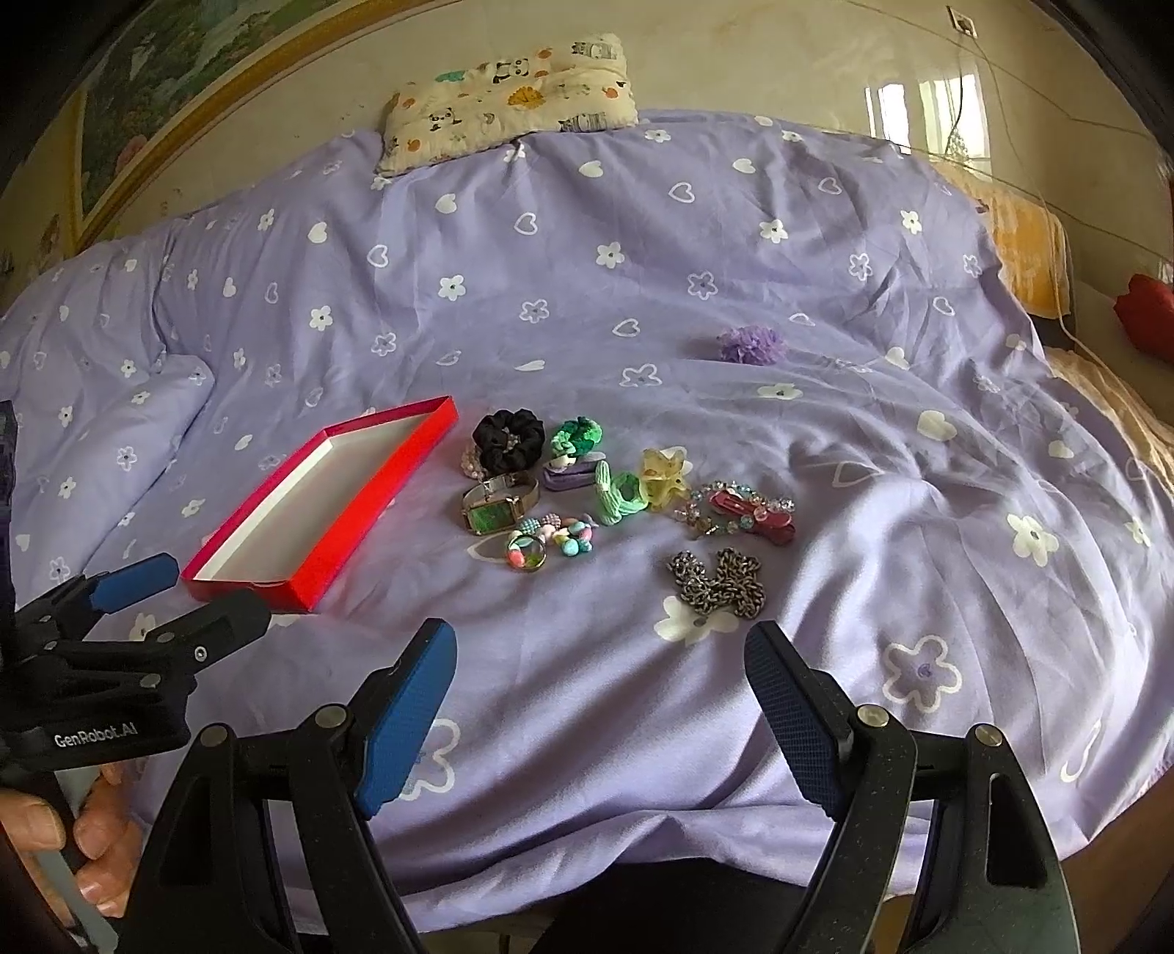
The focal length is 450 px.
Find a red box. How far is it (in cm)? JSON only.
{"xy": [287, 541], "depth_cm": 34.2}
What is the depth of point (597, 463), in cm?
30.1
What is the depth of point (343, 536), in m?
0.29
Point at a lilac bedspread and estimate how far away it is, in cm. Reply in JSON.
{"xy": [980, 561], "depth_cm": 18.9}
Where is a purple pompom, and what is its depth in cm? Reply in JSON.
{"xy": [756, 343], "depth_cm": 43.3}
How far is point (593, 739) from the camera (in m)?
0.16
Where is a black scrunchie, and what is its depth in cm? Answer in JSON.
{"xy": [511, 439], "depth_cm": 36.5}
